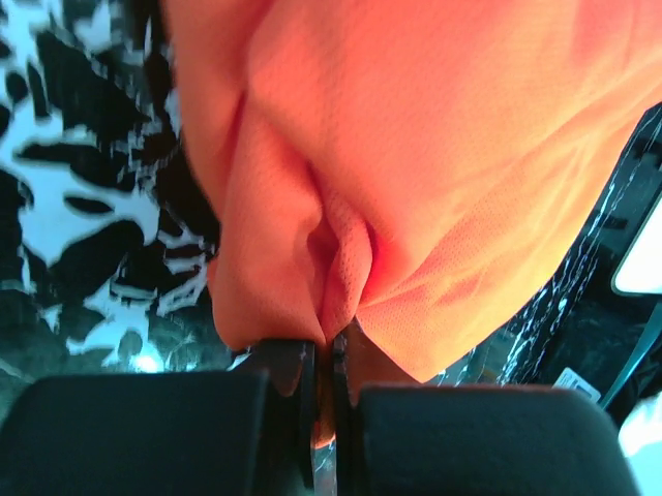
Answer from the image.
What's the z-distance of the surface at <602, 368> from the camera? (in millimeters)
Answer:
481 millimeters
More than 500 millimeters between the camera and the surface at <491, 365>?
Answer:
no
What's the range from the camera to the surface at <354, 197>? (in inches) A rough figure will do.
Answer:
4 inches
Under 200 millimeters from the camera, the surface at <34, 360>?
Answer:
yes
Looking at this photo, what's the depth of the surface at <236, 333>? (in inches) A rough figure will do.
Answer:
4 inches
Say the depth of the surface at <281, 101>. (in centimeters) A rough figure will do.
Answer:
8 centimeters
